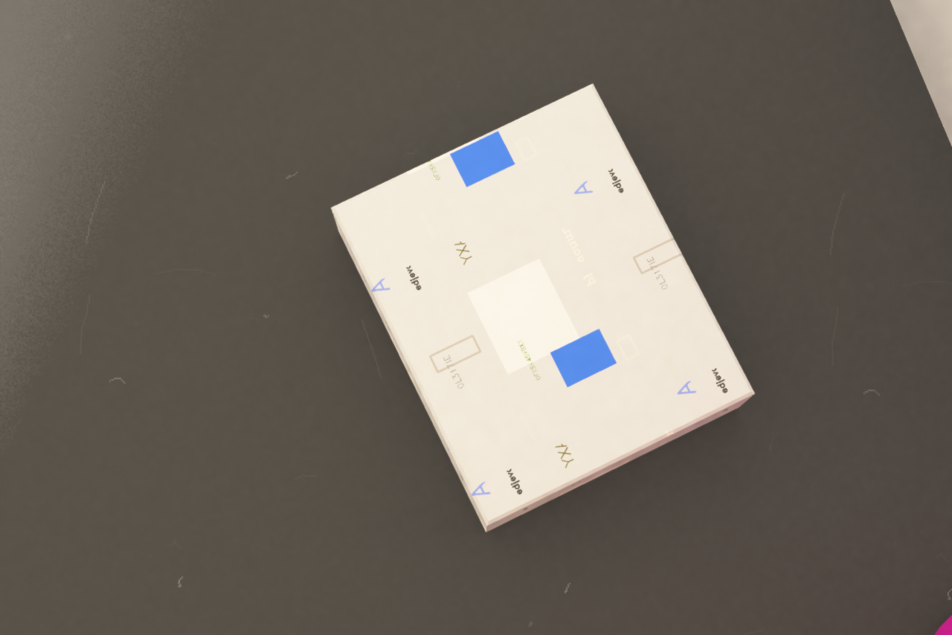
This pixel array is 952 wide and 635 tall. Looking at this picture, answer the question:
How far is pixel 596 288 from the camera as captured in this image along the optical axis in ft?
1.42

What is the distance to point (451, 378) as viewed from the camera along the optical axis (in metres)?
0.43

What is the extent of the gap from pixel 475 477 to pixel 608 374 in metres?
0.04

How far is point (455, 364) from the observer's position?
0.43m

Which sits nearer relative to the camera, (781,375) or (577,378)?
(577,378)

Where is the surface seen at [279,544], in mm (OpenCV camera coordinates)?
(-49, 57, 449)

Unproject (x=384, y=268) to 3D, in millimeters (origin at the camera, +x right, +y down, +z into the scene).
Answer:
(-22, -12, 433)

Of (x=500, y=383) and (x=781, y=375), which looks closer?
(x=500, y=383)

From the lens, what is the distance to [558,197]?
17.18 inches

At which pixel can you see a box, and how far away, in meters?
(541, 306), 0.432 meters

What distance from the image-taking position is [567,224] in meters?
0.43

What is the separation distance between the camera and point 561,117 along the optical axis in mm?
440

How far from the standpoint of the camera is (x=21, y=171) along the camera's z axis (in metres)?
0.47

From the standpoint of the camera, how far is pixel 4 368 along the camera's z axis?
17.99 inches

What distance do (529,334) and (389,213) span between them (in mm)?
45

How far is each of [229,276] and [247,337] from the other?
0.02 m

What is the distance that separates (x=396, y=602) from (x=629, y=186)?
0.388ft

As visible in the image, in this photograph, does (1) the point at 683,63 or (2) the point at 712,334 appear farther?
(1) the point at 683,63
